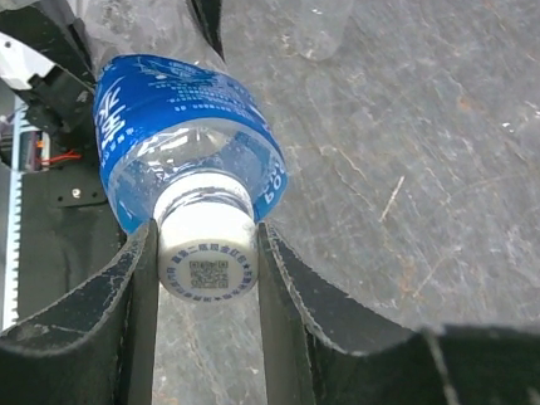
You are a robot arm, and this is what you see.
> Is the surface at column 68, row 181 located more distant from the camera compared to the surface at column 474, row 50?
Nope.
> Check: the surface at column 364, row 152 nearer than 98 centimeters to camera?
Yep.
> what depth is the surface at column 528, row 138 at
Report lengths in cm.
The camera is 64.3 centimeters from the surface at column 528, row 138.
